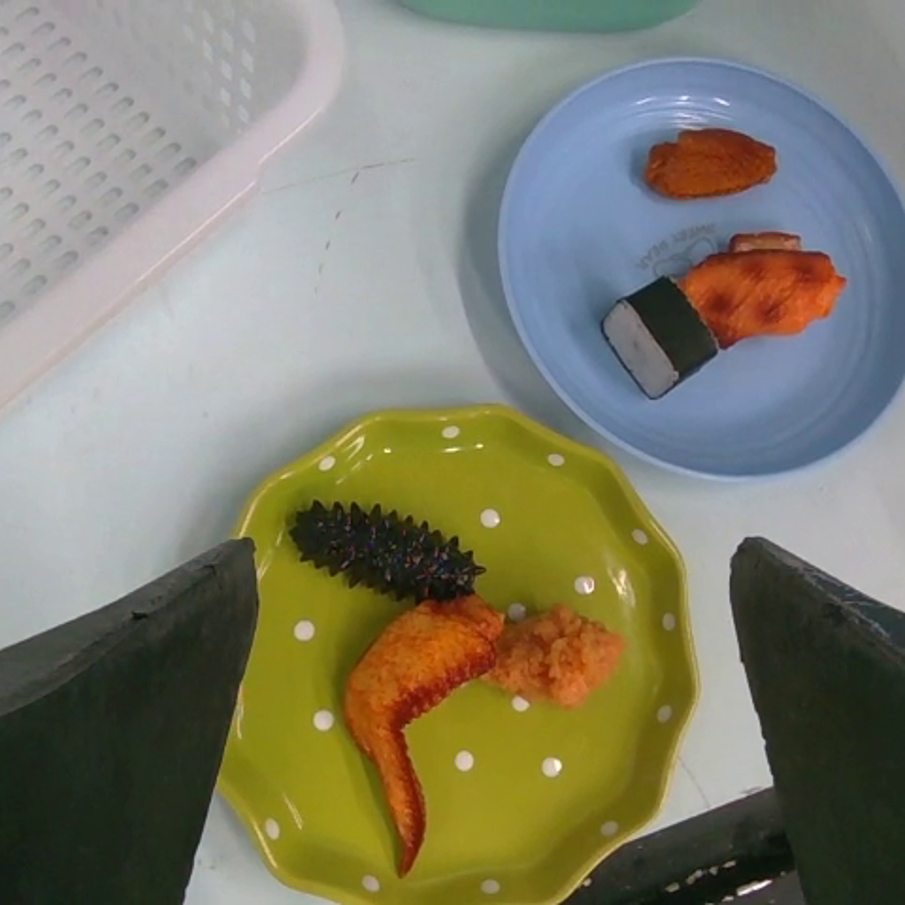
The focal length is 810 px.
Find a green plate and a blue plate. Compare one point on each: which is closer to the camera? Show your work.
Green plate: at (464, 466), depth ~ 33.6 cm
Blue plate: at (787, 396), depth ~ 37.2 cm
Compare the depths: 33.6 < 37.2
Answer: green plate
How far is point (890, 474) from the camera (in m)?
0.38
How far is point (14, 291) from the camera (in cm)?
31.9
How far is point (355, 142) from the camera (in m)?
0.36
